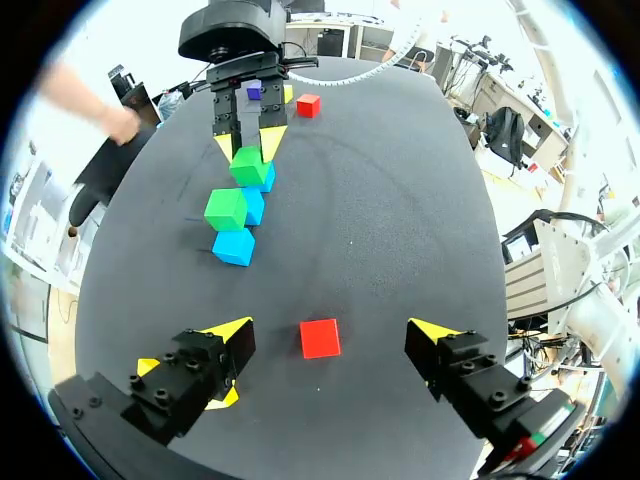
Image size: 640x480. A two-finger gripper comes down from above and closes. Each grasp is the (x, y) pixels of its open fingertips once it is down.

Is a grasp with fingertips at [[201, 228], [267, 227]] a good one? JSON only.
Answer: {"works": true}

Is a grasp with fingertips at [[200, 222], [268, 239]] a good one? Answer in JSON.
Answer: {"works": true}

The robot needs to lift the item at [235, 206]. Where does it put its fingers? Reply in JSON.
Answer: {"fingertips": [[208, 230], [256, 230]]}

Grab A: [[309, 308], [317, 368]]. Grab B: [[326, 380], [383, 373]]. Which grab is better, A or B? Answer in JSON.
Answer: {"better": "A", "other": "misses"}

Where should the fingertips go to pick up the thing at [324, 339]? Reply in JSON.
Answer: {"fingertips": [[291, 340], [348, 334]]}

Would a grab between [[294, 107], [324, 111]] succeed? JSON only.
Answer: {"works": true}

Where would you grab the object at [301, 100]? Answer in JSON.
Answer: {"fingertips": [[294, 106], [323, 112]]}

